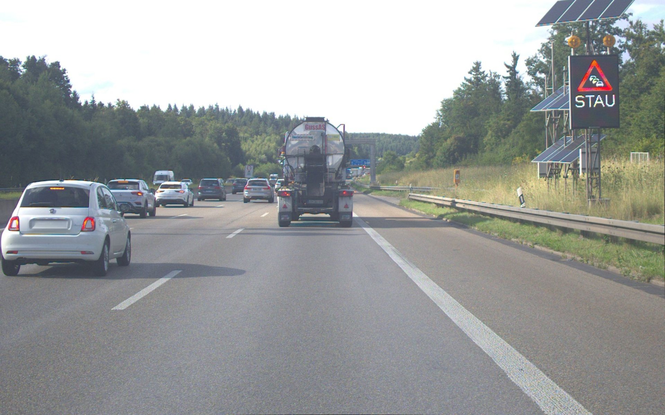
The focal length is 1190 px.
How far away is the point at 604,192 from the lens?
36.6 metres

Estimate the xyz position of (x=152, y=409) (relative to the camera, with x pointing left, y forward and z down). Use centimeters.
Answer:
(118, 787, 136)

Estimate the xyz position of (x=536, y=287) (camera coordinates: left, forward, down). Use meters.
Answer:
(-2.96, 17.02, 1.20)

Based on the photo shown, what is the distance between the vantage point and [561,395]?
8.48m

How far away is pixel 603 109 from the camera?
3318 cm

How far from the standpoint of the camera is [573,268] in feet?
67.7

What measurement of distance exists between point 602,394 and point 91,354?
4.45 metres

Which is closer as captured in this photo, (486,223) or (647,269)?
(647,269)

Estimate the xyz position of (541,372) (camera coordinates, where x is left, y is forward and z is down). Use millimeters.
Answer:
(-1678, 9435, 1341)

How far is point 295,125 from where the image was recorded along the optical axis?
126 ft

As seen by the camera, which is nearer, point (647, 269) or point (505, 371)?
point (505, 371)

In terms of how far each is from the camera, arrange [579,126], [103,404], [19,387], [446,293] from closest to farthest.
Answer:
[103,404], [19,387], [446,293], [579,126]

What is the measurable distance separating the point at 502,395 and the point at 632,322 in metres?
4.91

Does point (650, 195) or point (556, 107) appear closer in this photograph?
point (650, 195)

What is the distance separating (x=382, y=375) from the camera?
30.5 ft

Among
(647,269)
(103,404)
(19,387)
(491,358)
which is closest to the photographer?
(103,404)

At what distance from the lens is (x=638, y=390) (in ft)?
28.4

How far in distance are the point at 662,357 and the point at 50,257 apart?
32.2ft

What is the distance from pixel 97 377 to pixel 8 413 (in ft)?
4.51

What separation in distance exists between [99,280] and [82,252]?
0.60m

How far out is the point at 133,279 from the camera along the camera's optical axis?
708 inches

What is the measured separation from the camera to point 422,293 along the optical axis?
52.7 ft

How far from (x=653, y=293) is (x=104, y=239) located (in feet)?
26.1
